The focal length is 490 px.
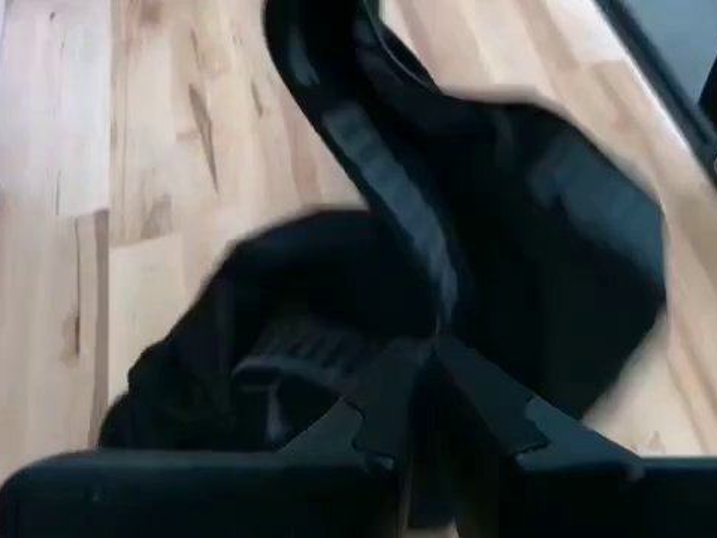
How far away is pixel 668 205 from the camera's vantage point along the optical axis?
27.3 cm

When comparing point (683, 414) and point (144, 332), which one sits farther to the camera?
point (144, 332)

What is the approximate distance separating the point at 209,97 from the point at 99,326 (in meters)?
0.17

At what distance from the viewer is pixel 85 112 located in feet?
1.16

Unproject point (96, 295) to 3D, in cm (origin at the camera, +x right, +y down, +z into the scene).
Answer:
(-15.3, 1.5, 28.9)

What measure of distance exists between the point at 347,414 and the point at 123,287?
26.0 cm

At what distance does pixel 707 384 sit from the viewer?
9.02 inches

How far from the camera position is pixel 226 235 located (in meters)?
0.30

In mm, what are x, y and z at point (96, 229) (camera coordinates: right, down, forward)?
(-163, -25, 309)

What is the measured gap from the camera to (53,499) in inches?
1.41

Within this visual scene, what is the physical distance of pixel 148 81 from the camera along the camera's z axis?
0.36 m

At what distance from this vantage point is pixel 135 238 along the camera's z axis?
11.94 inches

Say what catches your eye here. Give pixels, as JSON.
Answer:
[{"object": "black cloth", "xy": [410, 284]}]

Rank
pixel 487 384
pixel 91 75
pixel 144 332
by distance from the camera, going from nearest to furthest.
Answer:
1. pixel 487 384
2. pixel 144 332
3. pixel 91 75

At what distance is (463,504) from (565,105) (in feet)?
0.97

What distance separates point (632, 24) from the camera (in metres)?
0.34

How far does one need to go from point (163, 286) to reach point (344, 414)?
0.25 meters

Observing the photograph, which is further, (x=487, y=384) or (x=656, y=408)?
(x=656, y=408)
